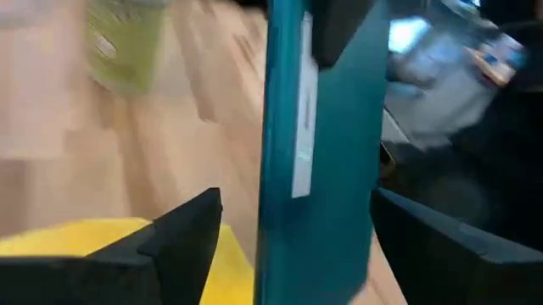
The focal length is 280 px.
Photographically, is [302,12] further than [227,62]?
No

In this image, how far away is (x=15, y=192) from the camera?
209mm

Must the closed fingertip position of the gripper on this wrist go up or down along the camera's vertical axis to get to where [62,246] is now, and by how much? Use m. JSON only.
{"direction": "down", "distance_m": 0.044}

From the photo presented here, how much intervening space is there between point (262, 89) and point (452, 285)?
0.400 metres

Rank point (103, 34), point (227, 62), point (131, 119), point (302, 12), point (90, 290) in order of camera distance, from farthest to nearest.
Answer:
point (227, 62) → point (131, 119) → point (103, 34) → point (302, 12) → point (90, 290)

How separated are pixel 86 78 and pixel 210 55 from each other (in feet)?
0.603

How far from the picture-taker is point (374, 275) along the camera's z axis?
0.310 m

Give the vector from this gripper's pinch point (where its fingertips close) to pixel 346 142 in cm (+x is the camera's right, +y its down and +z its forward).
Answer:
(2.4, -2.5, 2.0)

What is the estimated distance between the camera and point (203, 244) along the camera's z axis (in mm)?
87

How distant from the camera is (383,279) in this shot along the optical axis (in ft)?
1.022

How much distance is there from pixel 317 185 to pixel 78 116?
0.270 m

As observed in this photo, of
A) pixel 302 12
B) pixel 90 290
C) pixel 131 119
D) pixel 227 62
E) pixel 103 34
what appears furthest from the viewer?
pixel 227 62

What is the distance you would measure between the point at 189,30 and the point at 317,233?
1.446 ft

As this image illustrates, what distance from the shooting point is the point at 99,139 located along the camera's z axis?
26.5 centimetres

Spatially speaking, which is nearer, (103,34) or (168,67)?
(103,34)

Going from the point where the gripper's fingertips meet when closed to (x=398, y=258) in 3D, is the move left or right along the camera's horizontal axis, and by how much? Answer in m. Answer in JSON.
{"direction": "right", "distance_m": 0.030}

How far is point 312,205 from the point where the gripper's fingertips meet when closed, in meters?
0.006

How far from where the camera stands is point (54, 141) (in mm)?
246

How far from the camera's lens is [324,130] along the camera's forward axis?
4.49 inches

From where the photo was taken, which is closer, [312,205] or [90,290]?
[90,290]

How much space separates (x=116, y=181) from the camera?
0.248m

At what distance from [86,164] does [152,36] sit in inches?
5.54

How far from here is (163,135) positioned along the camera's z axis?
0.301 meters

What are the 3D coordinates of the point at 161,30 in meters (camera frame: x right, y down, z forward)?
(-0.116, -0.130, 0.283)

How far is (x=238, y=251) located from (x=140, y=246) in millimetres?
196

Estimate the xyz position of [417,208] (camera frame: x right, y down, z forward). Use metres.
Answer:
(0.044, 0.016, 0.084)

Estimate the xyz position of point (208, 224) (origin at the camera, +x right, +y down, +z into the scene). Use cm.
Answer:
(-2.2, 2.3, 9.0)
